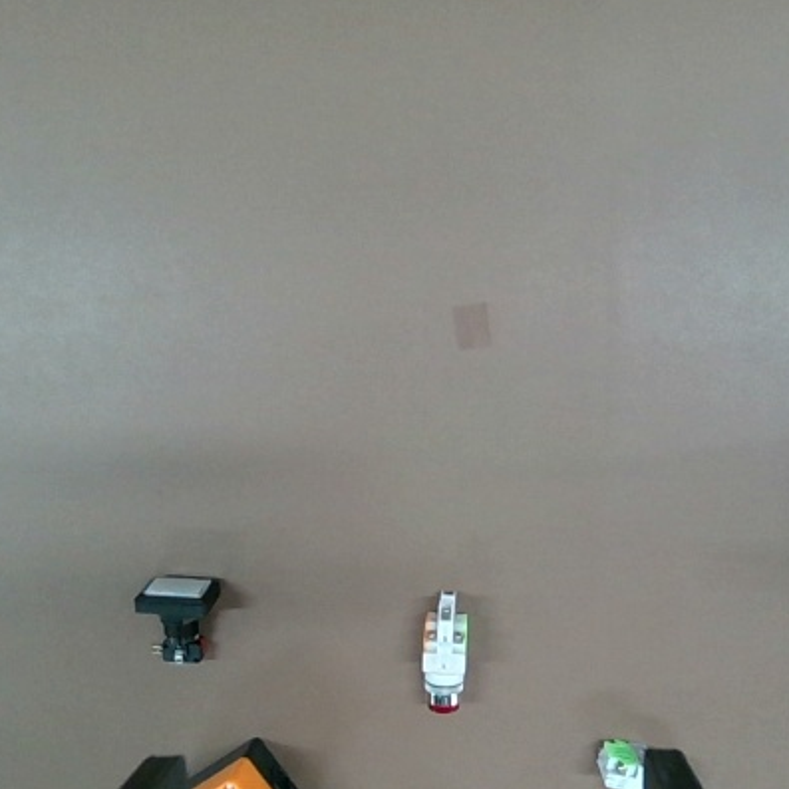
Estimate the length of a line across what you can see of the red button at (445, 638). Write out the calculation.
Real size ≈ 8.4 cm
Edges: (445, 593), (445, 712)
Size in the image = 712 − 593 = 119 px
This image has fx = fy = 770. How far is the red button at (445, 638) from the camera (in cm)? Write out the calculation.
Depth = focal length × real size ÷ size in the image = 770 × 8.4 ÷ 119 = 54.4 cm
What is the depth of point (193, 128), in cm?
51.1
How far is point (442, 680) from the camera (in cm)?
53.6
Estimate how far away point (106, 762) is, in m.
0.59
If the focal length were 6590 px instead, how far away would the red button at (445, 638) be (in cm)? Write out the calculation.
Depth = focal length × real size ÷ size in the image = 6590 × 8.4 ÷ 119 = 465.2 cm
